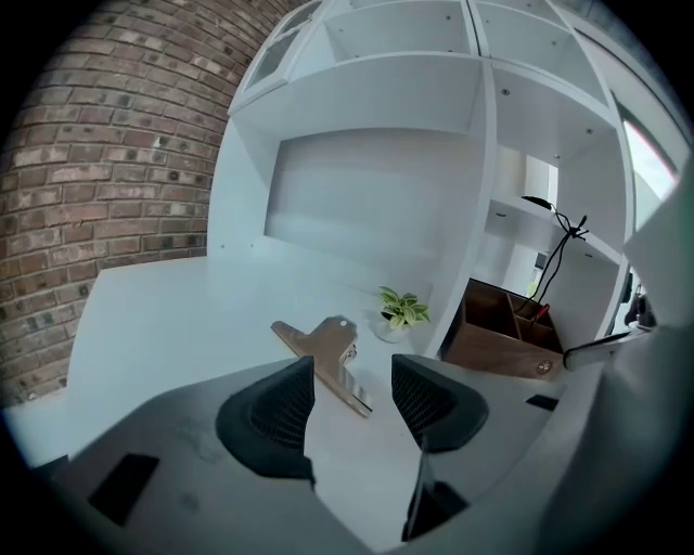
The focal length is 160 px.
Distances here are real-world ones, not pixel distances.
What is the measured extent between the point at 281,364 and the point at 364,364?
14.3 centimetres

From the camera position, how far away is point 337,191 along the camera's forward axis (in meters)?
0.566

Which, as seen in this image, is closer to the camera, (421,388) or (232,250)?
(421,388)

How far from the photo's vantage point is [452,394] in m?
0.043

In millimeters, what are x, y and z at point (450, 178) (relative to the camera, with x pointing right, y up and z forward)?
(304, 299, 406)

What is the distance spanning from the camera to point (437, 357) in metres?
0.207

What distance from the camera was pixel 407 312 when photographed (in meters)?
0.226

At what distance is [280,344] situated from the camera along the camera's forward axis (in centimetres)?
19.9

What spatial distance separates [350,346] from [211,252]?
23.13 inches

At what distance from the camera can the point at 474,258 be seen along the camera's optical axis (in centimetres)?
16.6

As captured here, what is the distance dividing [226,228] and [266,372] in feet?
2.053

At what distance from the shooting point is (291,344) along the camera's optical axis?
0.648ft

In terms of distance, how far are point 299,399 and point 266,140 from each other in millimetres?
783

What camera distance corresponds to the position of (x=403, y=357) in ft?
0.287

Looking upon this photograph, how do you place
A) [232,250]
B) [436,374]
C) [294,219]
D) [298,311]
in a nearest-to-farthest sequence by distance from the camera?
1. [436,374]
2. [298,311]
3. [232,250]
4. [294,219]

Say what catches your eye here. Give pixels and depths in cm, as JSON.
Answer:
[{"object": "metal clip", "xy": [322, 355], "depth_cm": 18.1}]

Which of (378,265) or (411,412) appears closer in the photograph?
(411,412)

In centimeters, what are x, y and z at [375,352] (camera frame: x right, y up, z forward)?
(3.7, -10.8, 21.9)
